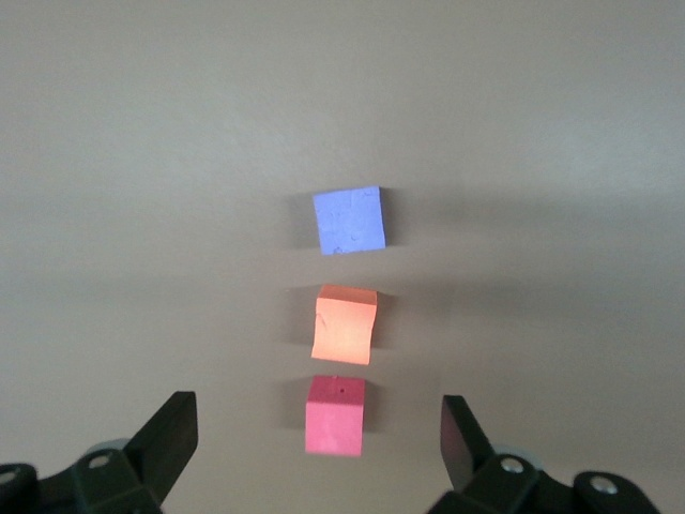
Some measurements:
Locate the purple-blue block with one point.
x=348, y=220
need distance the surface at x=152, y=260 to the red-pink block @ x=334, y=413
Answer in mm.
about 264 mm
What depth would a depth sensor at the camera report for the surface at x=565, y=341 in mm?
about 461 mm
